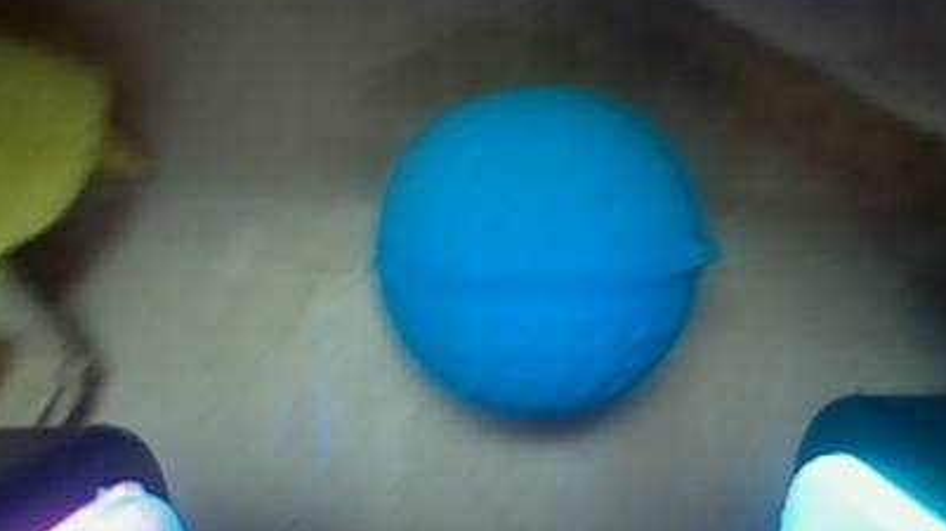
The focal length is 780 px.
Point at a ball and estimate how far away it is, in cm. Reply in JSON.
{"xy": [546, 246], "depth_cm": 8.1}
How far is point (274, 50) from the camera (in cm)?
11.0
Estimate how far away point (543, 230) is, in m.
0.081
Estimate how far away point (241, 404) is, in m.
0.112
